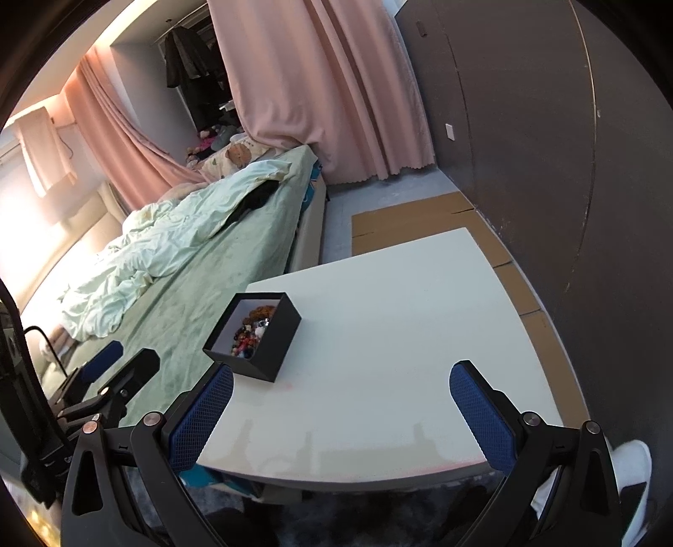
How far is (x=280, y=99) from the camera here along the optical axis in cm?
125.8

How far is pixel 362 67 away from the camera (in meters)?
1.12

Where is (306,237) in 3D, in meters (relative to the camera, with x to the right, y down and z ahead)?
(-0.133, -0.206, 1.003)

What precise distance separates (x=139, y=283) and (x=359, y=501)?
1.02 metres

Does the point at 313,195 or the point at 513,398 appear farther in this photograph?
the point at 313,195

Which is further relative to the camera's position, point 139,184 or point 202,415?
point 139,184

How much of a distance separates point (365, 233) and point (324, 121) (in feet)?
2.67

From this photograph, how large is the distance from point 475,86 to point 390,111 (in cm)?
80.1

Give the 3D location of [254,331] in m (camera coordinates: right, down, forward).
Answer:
(-0.129, 0.063, 0.371)

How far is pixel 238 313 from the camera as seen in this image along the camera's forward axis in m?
0.41

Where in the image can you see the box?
(253, 337)

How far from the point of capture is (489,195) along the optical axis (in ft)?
3.11

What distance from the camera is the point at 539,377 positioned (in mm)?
203

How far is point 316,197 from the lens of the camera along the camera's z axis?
134.5 centimetres

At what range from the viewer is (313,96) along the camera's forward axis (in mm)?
1283

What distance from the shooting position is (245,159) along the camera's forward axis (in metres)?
1.66

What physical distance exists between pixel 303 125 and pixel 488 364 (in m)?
1.68

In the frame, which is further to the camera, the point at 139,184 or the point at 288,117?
the point at 139,184
